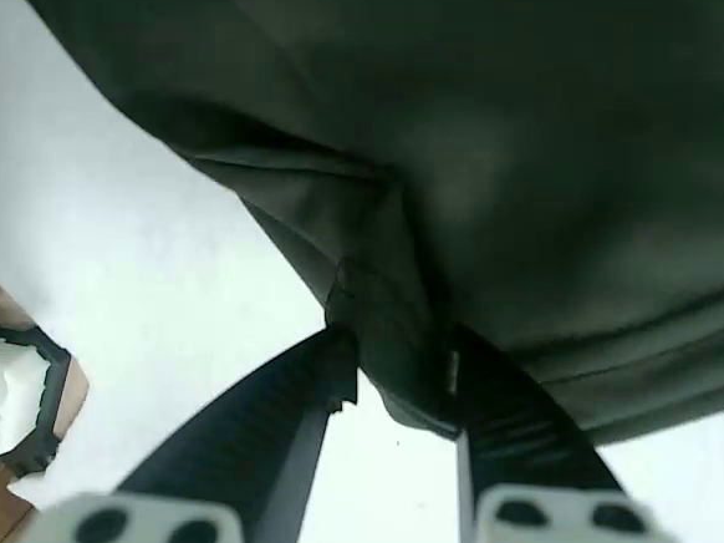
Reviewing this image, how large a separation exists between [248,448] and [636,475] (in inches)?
5.09

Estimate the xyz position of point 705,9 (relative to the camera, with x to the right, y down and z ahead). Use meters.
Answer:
(0.062, -0.047, 0.098)

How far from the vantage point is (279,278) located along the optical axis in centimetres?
16.9

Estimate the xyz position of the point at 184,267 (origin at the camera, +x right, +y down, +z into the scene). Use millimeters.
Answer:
(-55, -1, 177)

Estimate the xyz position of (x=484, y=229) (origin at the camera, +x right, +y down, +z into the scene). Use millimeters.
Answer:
(30, -10, 134)

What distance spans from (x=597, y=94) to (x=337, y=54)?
0.055 metres

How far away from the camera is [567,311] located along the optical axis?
0.139m

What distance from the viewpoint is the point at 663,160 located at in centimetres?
11.6

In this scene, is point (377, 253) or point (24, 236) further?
point (24, 236)

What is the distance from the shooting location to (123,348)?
0.671 feet

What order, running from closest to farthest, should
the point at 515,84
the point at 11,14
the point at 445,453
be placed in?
the point at 515,84 < the point at 11,14 < the point at 445,453

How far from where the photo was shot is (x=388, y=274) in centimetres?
13.3

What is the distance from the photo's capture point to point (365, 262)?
13.2 cm

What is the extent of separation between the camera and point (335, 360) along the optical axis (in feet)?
0.396

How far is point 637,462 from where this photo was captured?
0.164 meters

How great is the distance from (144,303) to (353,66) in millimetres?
113

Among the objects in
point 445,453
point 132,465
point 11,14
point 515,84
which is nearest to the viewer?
point 515,84

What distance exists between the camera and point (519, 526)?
0.072m

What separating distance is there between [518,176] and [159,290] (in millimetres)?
120

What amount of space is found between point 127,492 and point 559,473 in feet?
0.205

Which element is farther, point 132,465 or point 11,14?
point 132,465

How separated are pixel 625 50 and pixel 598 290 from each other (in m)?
0.055
